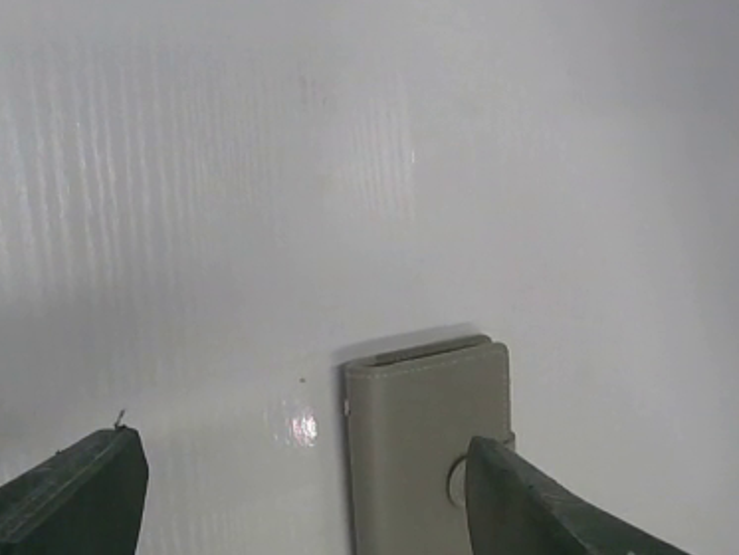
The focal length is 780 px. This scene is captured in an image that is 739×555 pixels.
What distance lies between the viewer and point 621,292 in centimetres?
39.3

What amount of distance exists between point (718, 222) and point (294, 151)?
0.904ft

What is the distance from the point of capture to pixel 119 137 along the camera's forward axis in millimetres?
241

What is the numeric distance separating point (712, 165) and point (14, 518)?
1.402 feet

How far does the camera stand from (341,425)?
0.29 metres

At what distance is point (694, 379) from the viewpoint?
1.424ft

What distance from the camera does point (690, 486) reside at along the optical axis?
1.428 feet

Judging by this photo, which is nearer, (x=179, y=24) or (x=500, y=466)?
(x=500, y=466)

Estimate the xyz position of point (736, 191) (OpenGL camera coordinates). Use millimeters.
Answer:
(206, 48, -455)

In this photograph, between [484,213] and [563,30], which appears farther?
[563,30]

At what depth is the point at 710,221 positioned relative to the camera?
439mm

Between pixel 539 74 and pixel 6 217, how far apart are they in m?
0.23

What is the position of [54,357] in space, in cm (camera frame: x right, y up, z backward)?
(-9.5, -2.4, -22.7)

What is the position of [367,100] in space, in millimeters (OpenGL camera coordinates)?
(-1, 65, -298)

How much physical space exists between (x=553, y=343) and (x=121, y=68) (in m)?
0.22

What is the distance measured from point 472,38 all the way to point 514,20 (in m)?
0.03

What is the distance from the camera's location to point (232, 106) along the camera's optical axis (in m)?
0.26

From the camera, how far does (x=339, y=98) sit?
0.29 metres

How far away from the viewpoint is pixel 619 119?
1.278 ft

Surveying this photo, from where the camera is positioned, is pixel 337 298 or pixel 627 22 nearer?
pixel 337 298

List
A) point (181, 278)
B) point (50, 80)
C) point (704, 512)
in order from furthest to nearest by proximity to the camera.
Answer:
point (704, 512)
point (181, 278)
point (50, 80)

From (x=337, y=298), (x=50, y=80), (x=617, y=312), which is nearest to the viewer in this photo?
(x=50, y=80)

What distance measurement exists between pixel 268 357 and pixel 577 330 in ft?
0.55
